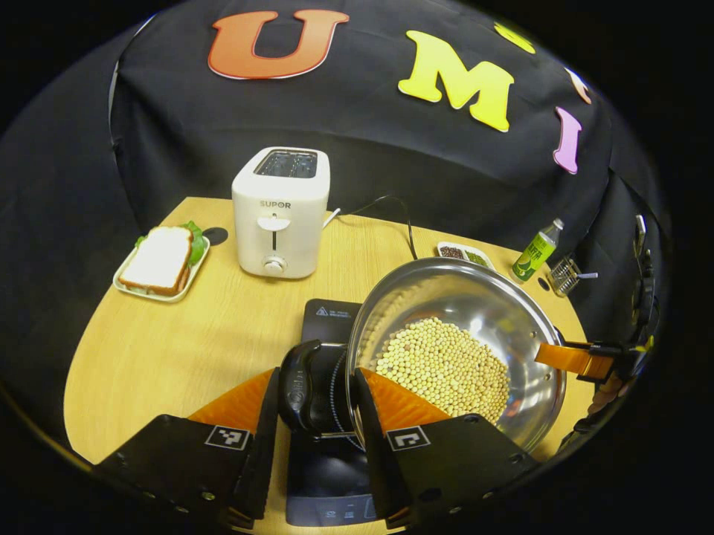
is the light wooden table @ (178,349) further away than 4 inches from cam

yes

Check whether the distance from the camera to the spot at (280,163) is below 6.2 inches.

no

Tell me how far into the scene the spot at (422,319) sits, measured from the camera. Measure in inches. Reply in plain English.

10.4 inches from the camera.

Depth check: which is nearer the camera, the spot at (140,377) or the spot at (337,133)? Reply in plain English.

The spot at (140,377) is the nearer one.

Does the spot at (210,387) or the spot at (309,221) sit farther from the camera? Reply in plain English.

The more distant is the spot at (309,221).

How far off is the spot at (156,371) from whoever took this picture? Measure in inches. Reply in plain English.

It's roughly 6.9 inches from the lens.

